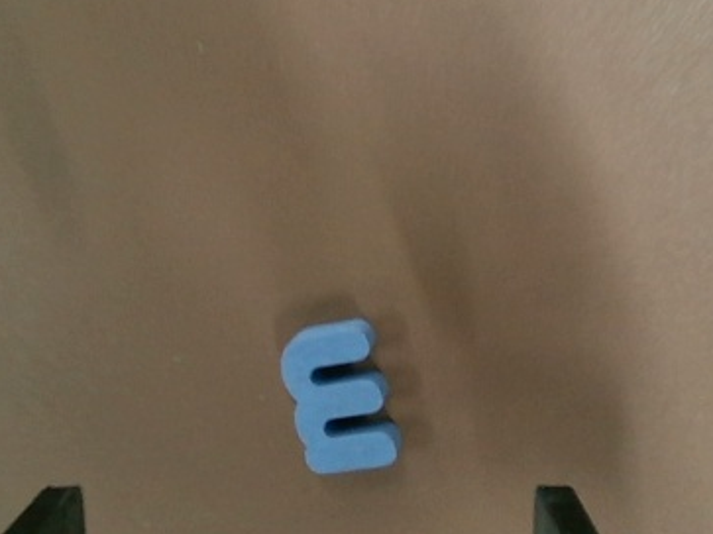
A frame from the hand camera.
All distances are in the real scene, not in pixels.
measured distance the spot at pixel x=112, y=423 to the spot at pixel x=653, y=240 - 5.9 in
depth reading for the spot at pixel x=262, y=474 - 8.2 in
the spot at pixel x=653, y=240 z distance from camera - 6.7 in
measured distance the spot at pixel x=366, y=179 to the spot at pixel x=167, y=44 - 2.3 in
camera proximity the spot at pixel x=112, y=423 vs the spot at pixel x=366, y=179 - the spot at pixel x=366, y=179
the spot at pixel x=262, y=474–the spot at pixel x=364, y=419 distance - 1.3 in
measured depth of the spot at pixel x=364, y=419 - 7.7 in
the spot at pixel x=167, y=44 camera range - 7.2 in
